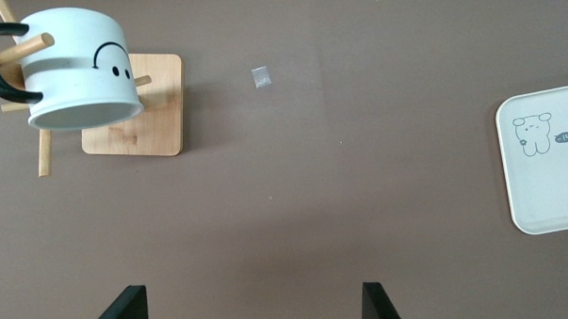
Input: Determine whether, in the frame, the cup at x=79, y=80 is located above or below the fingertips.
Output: Above
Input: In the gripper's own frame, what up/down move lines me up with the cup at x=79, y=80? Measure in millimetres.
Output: Up: 111 millimetres
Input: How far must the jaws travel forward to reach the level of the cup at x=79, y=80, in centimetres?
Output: 14.4 centimetres
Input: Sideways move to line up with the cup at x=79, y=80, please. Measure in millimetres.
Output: Left: 155 millimetres
